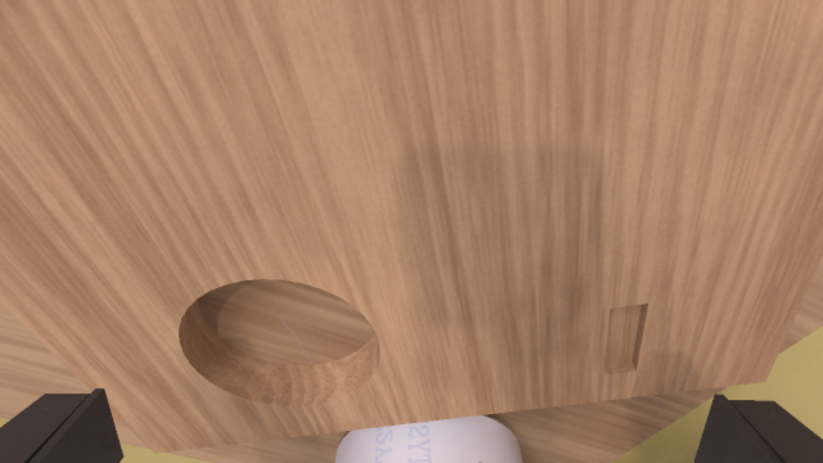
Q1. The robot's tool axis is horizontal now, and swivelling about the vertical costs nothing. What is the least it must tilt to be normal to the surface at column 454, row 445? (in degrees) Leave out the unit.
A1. 0

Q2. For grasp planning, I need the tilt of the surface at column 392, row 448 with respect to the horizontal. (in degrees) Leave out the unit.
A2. 90

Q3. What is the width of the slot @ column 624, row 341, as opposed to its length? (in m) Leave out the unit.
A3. 0.01

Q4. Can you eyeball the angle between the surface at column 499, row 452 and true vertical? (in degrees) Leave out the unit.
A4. 0

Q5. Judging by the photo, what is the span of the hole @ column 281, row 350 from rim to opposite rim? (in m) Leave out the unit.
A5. 0.05

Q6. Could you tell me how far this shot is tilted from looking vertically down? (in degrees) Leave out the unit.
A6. 38

